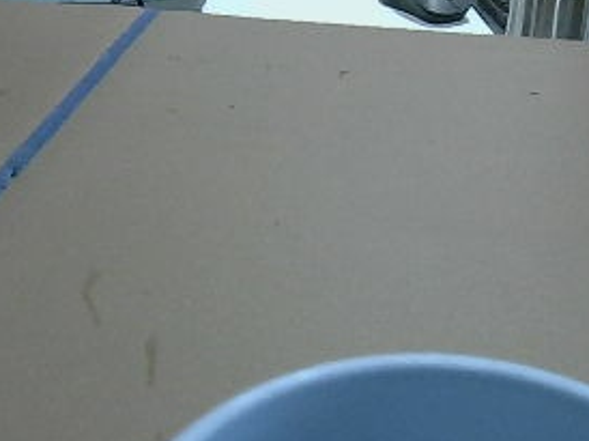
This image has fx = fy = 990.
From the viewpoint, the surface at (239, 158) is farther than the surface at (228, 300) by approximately ten centimetres.
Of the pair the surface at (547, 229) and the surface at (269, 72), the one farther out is the surface at (269, 72).
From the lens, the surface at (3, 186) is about forty-one centimetres away.
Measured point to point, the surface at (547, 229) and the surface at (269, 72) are twenty centimetres apart.
